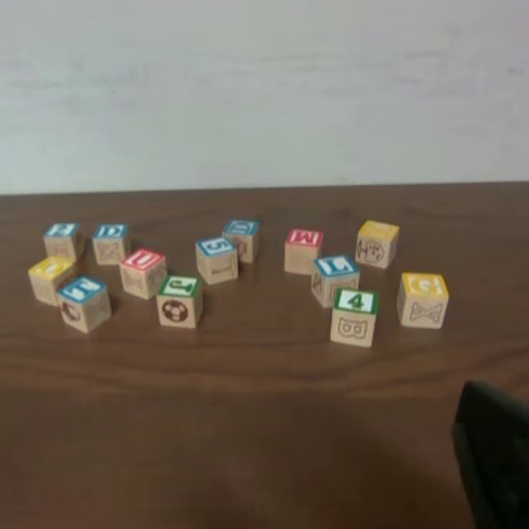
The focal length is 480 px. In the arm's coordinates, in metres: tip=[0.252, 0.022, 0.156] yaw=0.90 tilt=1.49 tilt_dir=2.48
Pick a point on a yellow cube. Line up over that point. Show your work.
Yellow cube: pixel (376, 241)
Spot straight below the gripper: below the image
Offset right in the image ≈ 0.147 m
Offset up in the image ≈ 0.320 m
Image right, in the arm's axes = (cos(yaw), sin(yaw)) = (cos(0.90), sin(0.90)) = (0.622, 0.783)
Image up, in the arm's axes = (-sin(yaw), cos(yaw)) = (-0.783, 0.622)
Move = offset right × image right + offset up × image up = 0.147 × (0.622, 0.783) + 0.320 × (-0.783, 0.622) = (-0.159, 0.314) m
Target = tip + move = (0.252, 0.022) + (-0.159, 0.314) = (0.093, 0.336) m
Distance to move = √((-0.159)² + 0.314²) = 0.352 m
Lined up to begin with (within 0.02 m)? 0.352 ≥ 0.02, so no
